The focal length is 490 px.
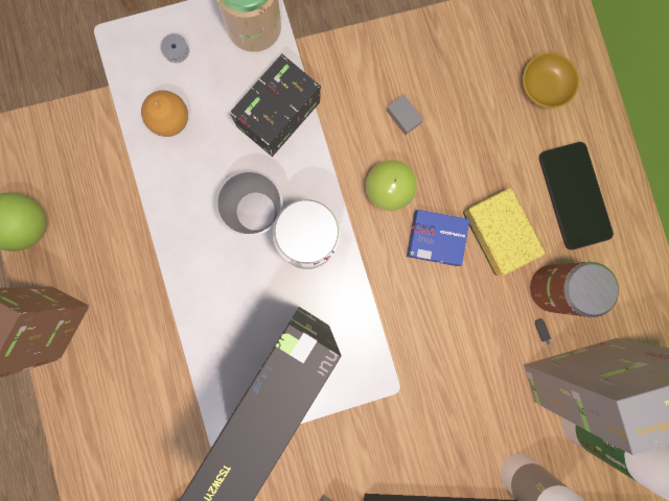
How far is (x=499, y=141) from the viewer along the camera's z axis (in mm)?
767

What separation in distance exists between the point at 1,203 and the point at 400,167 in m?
0.551

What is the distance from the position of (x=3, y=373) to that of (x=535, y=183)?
2.554ft

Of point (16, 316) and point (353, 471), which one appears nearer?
point (16, 316)

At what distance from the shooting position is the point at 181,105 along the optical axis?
0.699 meters

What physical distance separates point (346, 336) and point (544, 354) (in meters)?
0.304

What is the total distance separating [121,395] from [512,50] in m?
0.804

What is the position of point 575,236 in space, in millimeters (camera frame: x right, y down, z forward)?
(371, -22, 754)

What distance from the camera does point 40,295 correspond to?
2.122 ft

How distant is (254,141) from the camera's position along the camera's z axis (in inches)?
29.15

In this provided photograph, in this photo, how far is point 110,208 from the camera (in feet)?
2.403

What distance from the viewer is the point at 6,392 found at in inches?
57.69

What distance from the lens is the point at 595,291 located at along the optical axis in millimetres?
645

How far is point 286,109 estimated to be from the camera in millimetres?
686

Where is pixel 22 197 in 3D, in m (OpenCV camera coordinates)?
(-0.437, -0.074, 0.674)

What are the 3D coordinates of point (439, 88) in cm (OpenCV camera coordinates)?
(16.6, -25.6, 76.8)

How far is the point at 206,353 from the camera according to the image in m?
0.724

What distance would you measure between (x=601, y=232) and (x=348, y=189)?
39.6 cm

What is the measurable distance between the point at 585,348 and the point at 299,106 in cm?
55.9
